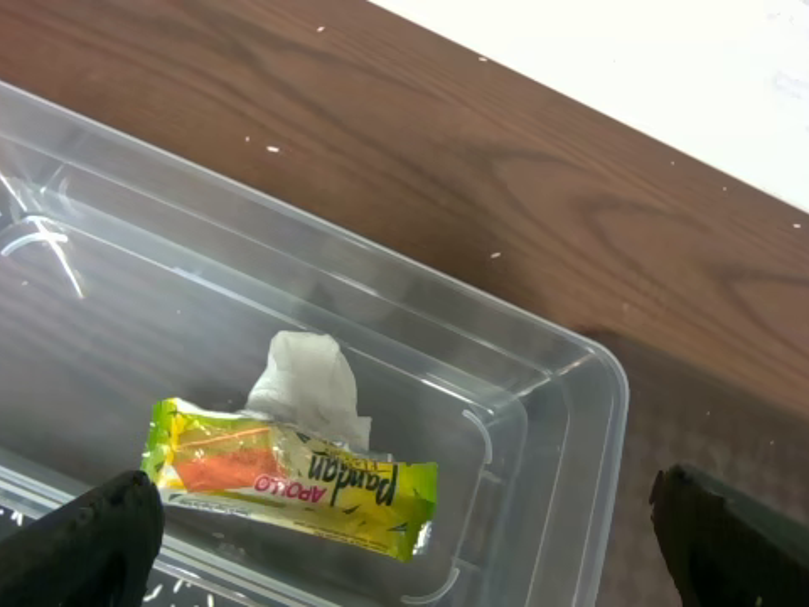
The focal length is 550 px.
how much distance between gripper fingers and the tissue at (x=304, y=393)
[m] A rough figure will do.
The tissue at (x=304, y=393) is 0.18 m away.

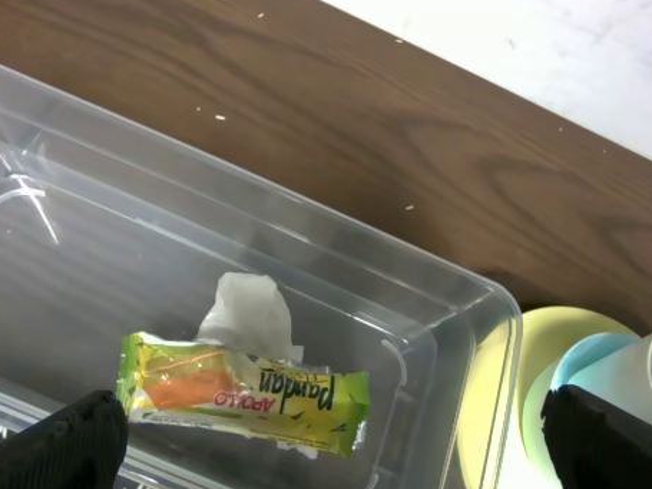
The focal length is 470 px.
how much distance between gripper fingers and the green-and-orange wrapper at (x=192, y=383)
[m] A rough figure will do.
The green-and-orange wrapper at (x=192, y=383) is 0.17 m away.

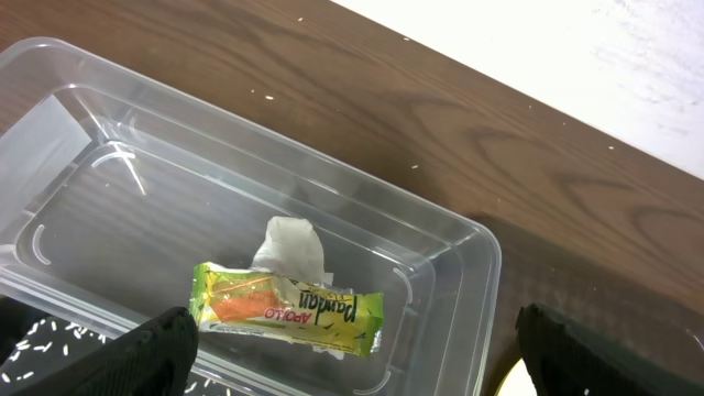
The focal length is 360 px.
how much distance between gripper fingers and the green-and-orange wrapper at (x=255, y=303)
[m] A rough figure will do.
The green-and-orange wrapper at (x=255, y=303) is 0.17 m away.

